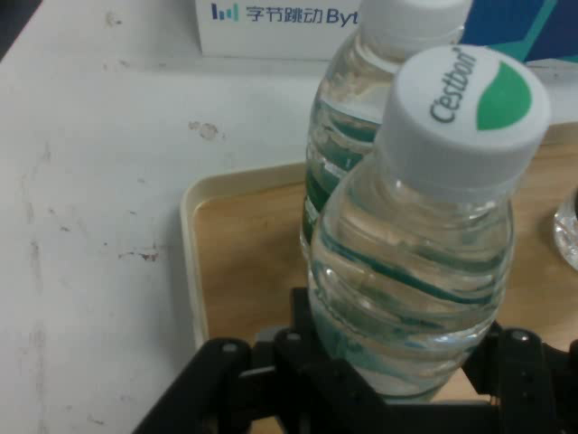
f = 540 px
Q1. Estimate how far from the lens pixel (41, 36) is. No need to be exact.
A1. about 38 centimetres

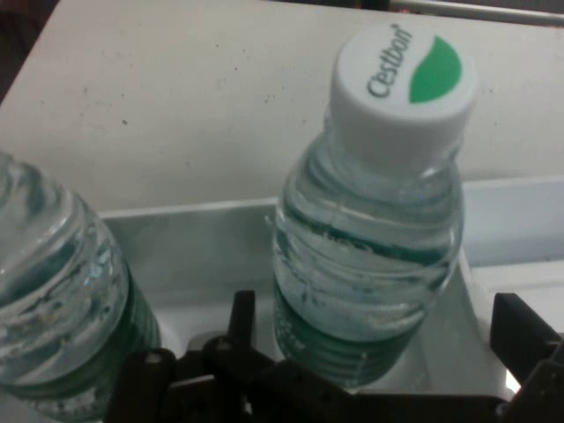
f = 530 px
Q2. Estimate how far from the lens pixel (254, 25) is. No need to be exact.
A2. about 40 centimetres

